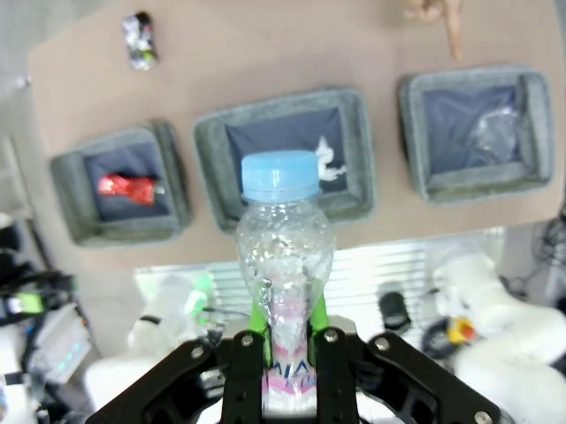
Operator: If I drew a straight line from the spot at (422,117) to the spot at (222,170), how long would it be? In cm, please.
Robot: 38.1 centimetres.
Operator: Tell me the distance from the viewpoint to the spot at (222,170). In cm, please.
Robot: 59.7 centimetres.
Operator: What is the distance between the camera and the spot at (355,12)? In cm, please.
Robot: 46.9 centimetres.
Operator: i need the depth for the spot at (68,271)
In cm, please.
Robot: 192.1 centimetres.
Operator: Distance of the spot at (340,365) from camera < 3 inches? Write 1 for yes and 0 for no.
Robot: 0
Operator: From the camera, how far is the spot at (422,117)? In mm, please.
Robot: 521 millimetres.
